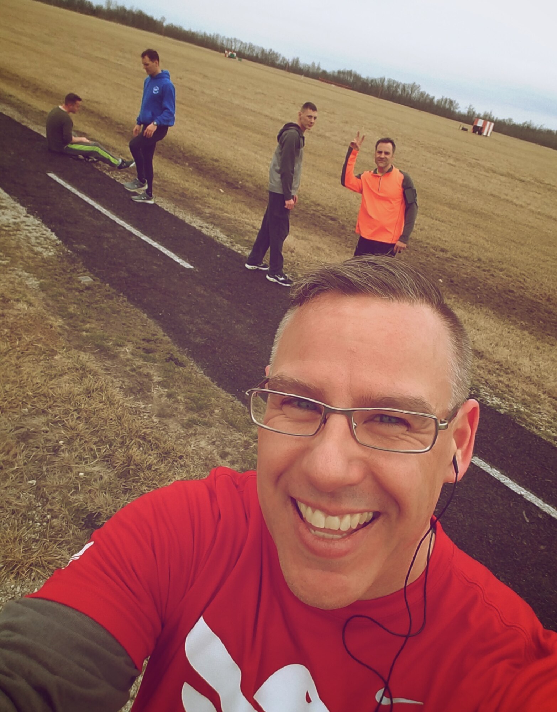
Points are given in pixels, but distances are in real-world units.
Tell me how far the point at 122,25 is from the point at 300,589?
78.6m

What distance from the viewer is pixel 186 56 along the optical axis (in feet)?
141

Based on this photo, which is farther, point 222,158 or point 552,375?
point 222,158

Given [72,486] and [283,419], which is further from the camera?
[72,486]

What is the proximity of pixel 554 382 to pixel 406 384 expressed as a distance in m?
6.19

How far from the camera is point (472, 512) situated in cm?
388

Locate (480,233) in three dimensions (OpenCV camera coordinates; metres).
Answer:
(6.13, -3.72, 14.15)

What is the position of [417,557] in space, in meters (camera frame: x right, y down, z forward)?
(0.46, 0.66, 1.53)

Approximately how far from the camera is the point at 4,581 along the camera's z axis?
2602mm

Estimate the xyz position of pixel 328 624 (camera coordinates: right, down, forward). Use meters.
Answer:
(0.15, 0.82, 1.42)

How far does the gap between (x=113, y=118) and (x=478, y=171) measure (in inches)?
716

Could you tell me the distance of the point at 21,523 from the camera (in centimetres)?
291

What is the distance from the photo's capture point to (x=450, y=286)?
9.43 meters

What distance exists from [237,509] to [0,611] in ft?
5.40

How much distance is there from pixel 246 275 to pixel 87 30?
4581 centimetres

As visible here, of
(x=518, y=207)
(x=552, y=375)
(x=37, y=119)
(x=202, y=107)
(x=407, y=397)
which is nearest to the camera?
(x=407, y=397)

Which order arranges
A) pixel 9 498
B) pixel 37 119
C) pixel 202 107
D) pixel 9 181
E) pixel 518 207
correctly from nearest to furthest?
pixel 9 498 → pixel 9 181 → pixel 37 119 → pixel 518 207 → pixel 202 107

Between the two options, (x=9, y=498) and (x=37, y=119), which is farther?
(x=37, y=119)

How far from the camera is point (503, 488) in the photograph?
13.8 ft

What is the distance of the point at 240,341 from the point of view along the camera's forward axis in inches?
220

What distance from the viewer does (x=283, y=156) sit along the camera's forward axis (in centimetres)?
680

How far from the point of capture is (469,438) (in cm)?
169

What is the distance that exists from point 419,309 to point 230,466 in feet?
8.26
